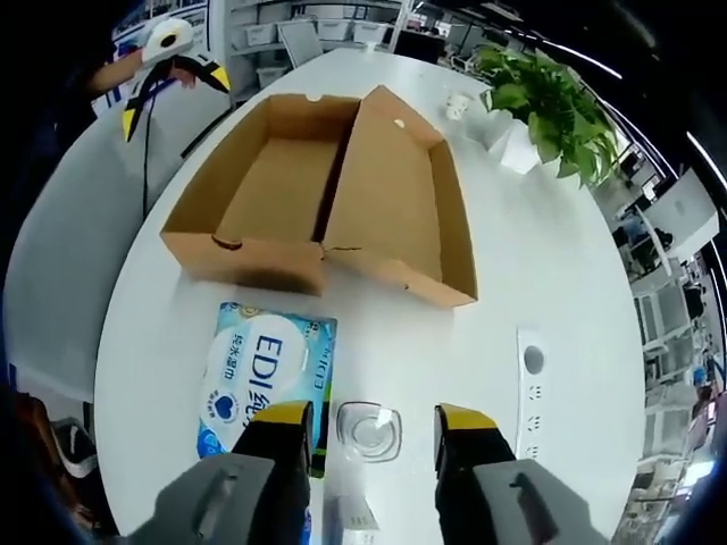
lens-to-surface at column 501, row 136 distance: 39.0cm.
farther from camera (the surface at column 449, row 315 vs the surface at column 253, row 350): The surface at column 449, row 315.
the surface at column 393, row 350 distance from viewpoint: 23.7cm.
